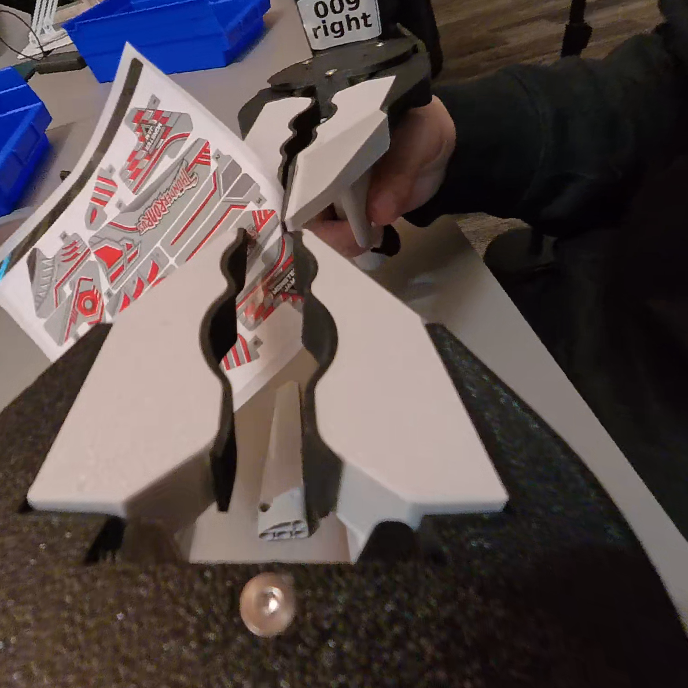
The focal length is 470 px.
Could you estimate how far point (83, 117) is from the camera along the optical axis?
625 millimetres

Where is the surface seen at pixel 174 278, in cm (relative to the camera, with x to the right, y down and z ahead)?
(-4.1, -1.6, 10.5)

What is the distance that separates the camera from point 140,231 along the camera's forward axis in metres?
0.15

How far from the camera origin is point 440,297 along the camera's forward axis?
310 mm

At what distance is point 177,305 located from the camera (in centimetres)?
9.7

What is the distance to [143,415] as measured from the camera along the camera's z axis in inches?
2.92

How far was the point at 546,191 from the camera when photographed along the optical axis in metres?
0.31

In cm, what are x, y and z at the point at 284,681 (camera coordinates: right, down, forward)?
(-0.7, 3.2, 4.9)

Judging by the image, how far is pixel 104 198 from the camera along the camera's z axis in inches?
5.86

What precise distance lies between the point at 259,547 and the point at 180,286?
0.544 feet

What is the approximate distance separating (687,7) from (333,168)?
0.28 meters

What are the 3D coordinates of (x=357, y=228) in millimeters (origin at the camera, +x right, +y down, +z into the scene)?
(4, -50, 195)

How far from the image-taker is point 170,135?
0.14m

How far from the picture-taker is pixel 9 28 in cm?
250.3

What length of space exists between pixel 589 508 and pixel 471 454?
0.051 ft
